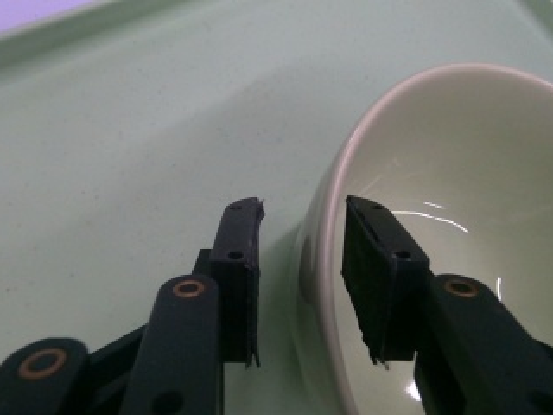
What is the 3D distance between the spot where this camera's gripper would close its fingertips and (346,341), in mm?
46

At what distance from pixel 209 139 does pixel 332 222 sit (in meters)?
0.09

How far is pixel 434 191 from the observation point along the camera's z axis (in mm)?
142

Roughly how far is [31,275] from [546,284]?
17.0 centimetres

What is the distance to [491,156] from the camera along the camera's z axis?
128 mm

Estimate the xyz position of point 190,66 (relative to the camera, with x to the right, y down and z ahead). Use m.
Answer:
(-0.033, -0.054, 0.143)

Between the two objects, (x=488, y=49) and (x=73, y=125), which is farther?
(x=488, y=49)

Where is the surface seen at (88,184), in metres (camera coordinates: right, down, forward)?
(-0.060, -0.007, 0.118)

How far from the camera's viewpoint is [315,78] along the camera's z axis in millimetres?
163

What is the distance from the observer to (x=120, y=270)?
4.46 inches

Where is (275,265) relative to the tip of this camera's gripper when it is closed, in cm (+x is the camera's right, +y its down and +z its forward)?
(-0.6, 1.3, 1.7)

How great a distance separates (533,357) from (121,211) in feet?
0.36

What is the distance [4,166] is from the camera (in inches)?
4.35

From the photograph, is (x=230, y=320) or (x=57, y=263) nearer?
(x=230, y=320)

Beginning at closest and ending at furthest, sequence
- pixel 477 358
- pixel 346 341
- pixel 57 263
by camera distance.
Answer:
1. pixel 477 358
2. pixel 57 263
3. pixel 346 341

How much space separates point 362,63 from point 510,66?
10.2cm

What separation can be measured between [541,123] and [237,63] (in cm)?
10.8

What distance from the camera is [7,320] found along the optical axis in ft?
0.33

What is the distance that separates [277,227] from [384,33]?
0.12 m

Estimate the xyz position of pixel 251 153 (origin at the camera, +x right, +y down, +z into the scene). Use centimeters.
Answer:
(-1.0, -2.0, 14.1)

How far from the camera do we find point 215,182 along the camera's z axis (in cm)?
13.3

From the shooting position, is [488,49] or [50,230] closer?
[50,230]

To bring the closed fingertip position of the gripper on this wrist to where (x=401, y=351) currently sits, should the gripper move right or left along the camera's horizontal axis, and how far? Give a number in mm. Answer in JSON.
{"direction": "right", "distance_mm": 19}

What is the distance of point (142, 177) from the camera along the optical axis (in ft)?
0.41

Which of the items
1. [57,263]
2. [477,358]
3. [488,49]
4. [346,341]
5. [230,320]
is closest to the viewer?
[477,358]

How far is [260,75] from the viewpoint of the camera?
0.504 feet

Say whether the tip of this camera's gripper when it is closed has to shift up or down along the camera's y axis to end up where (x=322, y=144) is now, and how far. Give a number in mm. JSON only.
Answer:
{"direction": "up", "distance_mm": 33}
